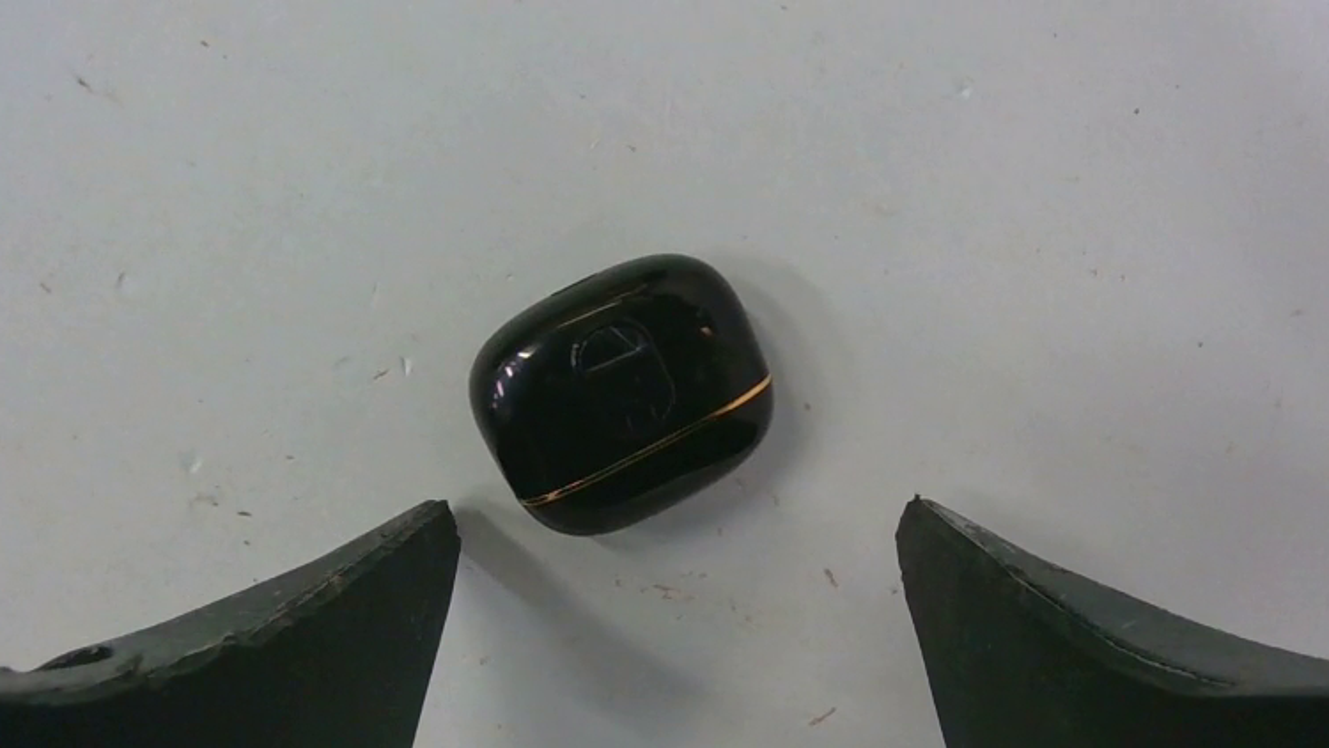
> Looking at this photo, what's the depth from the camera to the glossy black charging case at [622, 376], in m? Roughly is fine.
around 0.13m
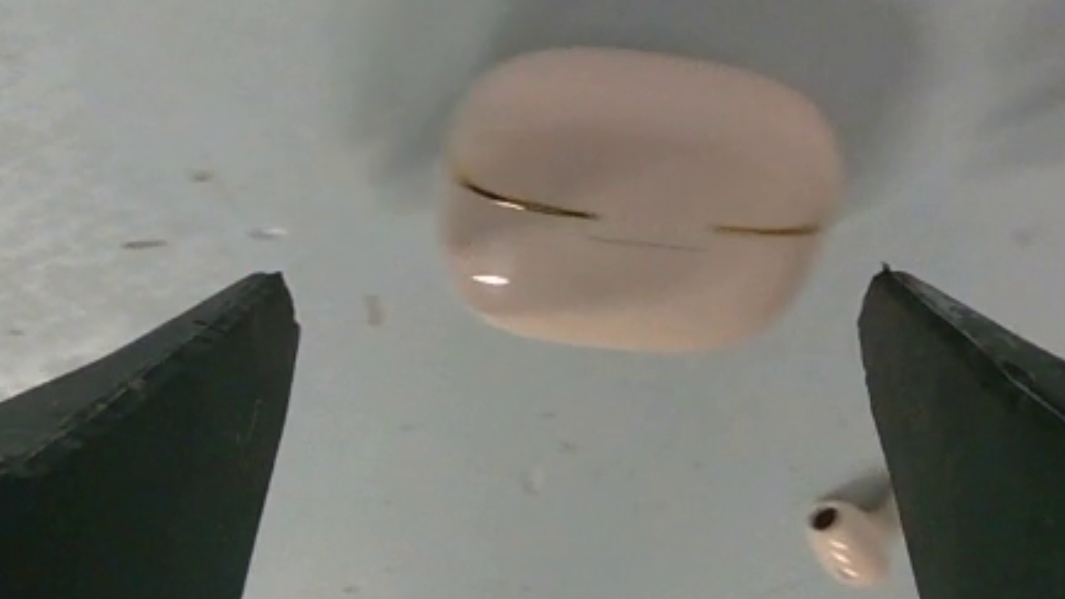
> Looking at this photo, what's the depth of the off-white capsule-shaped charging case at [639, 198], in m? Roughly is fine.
around 0.14m
